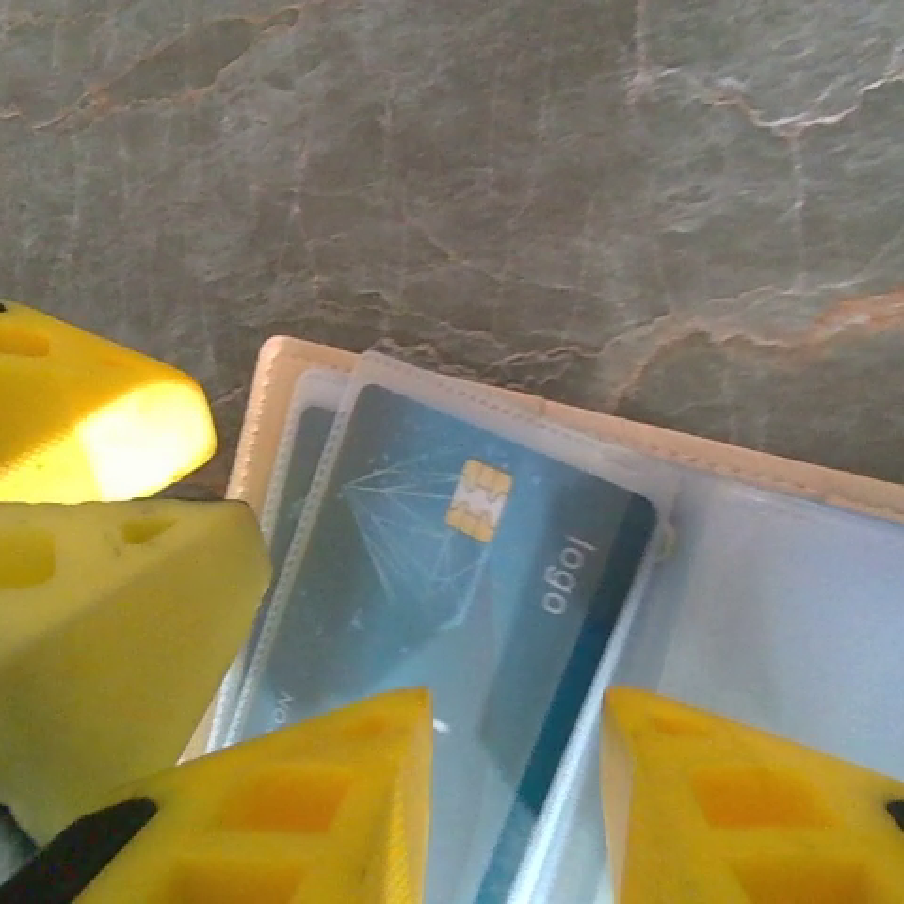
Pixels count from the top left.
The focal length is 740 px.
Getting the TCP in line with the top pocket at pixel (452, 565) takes 1 cm to the left and 1 cm up.
